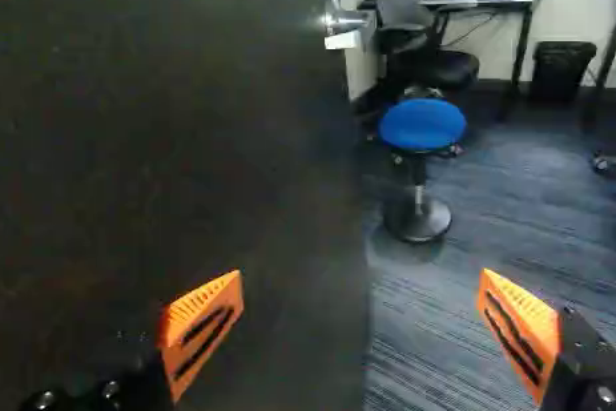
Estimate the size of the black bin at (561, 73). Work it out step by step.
True size ≈ 41.5 cm
Endpoints: (558, 104), (566, 41)
Apparent size = sqrt((566 - 558)^2 + (104 - 41)^2) = 64 px
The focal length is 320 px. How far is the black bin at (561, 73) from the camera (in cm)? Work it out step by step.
Depth = focal length * true size / apparent size = 320 * 41.5 / 64 = 207.5 cm
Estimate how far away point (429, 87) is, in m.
1.673
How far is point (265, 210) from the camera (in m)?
0.293
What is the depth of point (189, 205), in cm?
19.8
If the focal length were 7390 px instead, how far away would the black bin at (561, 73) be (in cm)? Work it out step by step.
Depth = focal length * true size / apparent size = 7390 * 41.5 / 64 = 4792.0 cm
